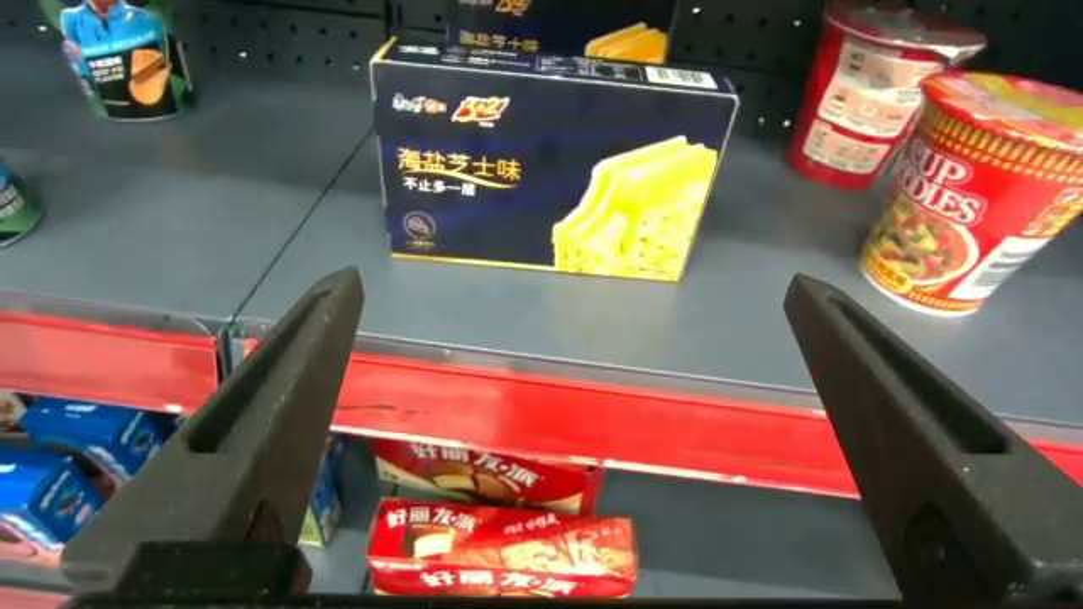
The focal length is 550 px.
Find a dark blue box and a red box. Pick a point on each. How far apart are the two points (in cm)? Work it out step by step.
Dark blue box: at (550, 161), depth ≈ 25.3 cm
Red box: at (500, 550), depth ≈ 48.8 cm
Difference in the image plane ≈ 28.7 cm
Depth difference = 48.8 − 25.3 = 23.5 cm
Distance = √(difference in the image plane² + depth difference²) = √(28.7² + 23.5²) = 37.1 cm
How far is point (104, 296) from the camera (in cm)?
25.7
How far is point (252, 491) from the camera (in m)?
0.073
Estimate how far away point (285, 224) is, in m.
0.313
